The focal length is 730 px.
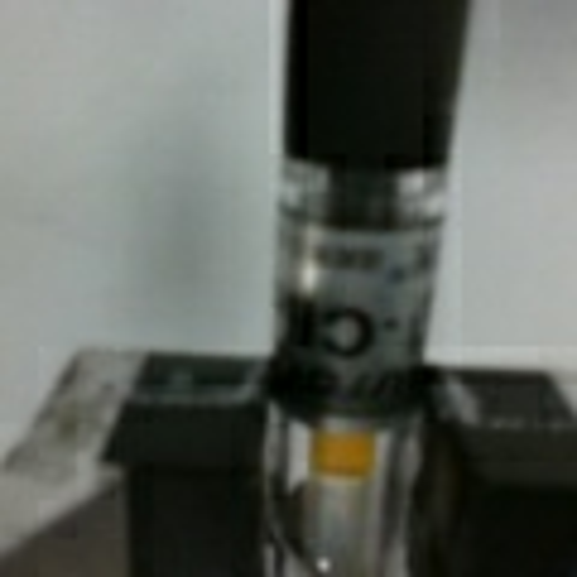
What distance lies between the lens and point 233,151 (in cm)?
13.1

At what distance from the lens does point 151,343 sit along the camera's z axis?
0.154m

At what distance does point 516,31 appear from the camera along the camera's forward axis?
0.116 m

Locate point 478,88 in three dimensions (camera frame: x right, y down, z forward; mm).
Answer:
(27, -37, 121)

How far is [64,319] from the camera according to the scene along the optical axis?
153mm

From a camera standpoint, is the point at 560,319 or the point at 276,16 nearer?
the point at 276,16

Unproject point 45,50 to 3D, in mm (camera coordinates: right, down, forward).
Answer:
(-45, -44, 125)

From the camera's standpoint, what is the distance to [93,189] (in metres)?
0.137

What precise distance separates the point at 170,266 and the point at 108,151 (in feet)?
0.082

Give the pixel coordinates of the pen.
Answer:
(363,242)

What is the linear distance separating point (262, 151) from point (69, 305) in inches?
2.11

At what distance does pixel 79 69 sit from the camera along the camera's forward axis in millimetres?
126

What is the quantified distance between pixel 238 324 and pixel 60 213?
0.133 feet

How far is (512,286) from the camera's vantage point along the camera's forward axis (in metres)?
0.140

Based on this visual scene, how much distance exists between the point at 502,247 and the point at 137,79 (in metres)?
0.072

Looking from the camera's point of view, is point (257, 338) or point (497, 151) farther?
point (257, 338)

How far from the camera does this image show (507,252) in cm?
13.7
